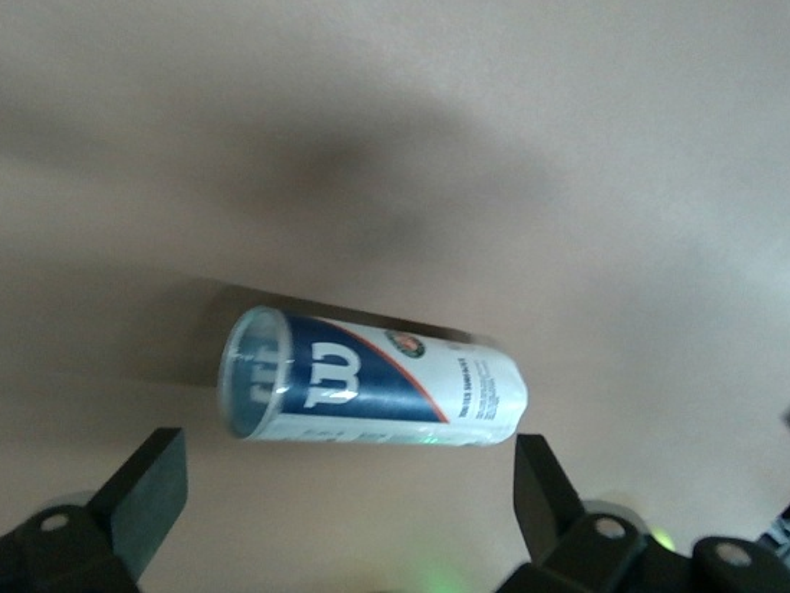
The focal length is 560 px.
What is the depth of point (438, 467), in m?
0.515
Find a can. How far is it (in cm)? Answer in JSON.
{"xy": [300, 377], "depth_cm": 27.7}
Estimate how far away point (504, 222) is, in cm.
40.3
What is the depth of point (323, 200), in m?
0.329
